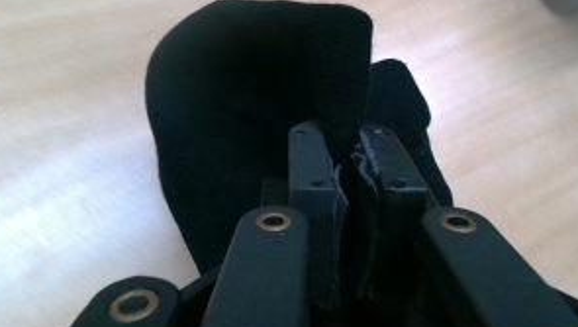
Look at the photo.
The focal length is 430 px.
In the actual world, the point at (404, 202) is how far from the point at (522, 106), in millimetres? About 195 millimetres, straight-line.
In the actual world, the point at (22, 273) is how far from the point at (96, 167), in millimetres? About 47 millimetres, straight-line.
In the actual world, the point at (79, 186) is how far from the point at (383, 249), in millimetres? About 136 millimetres, straight-line.
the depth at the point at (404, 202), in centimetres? I'd estimate 8.0 centimetres.
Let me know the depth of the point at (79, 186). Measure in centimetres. 17.3 centimetres from the camera.
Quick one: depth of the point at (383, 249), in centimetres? It's 8.4 centimetres away.
